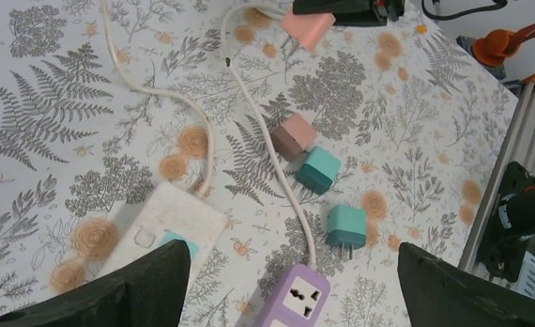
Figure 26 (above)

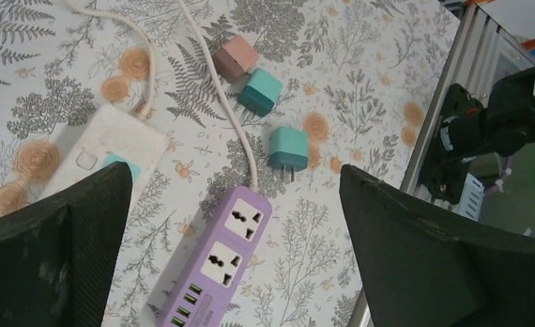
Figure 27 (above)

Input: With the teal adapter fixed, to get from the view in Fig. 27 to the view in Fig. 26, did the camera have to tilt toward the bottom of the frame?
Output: no
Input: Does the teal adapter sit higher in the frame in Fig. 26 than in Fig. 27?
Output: no
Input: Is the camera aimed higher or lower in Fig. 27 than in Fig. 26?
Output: lower
